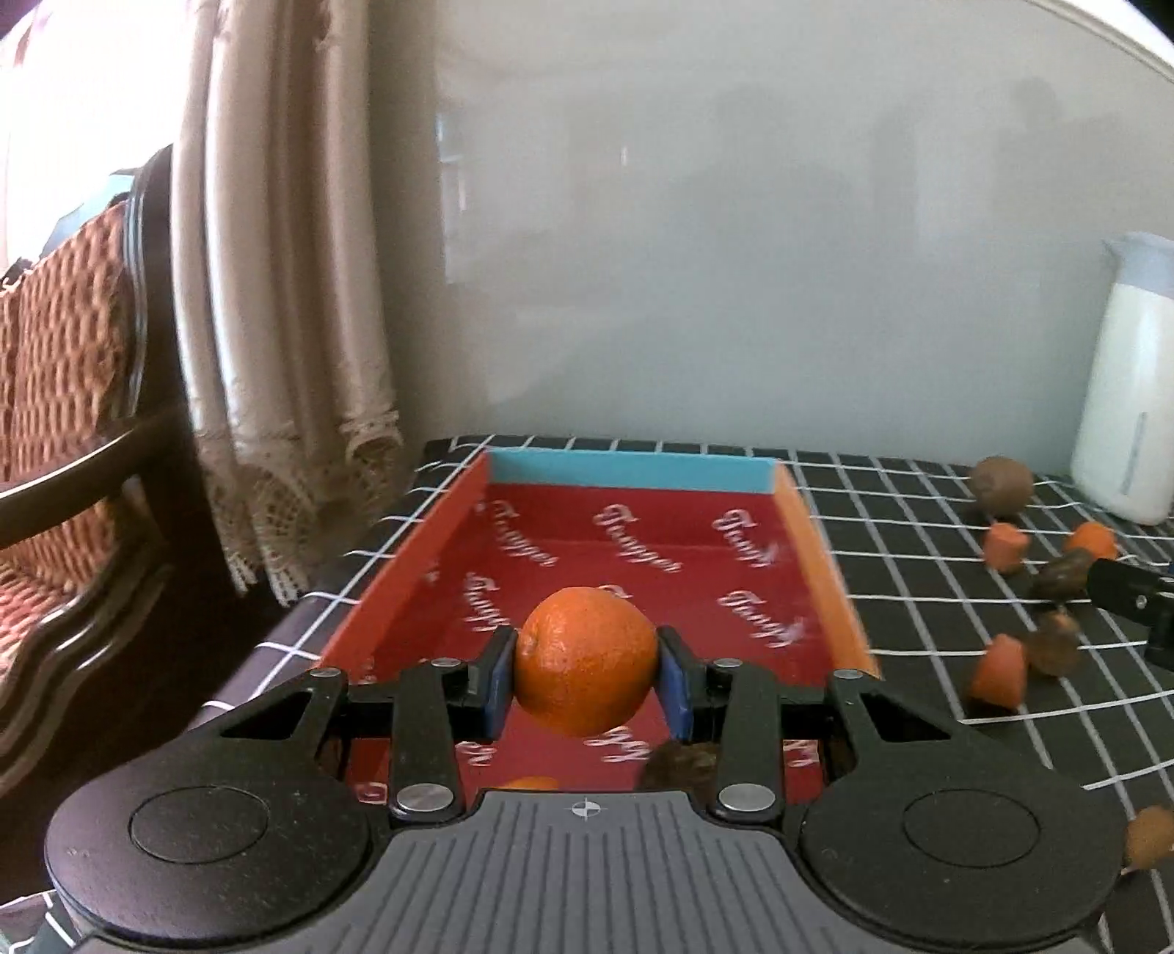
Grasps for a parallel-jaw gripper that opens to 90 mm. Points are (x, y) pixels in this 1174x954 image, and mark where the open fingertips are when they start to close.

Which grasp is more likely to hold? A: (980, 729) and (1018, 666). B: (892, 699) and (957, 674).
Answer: A

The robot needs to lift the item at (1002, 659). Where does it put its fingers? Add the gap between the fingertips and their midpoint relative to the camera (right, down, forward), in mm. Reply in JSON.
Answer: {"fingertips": [[942, 685], [1042, 692]], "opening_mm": 59, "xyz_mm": [182, 81, 186]}

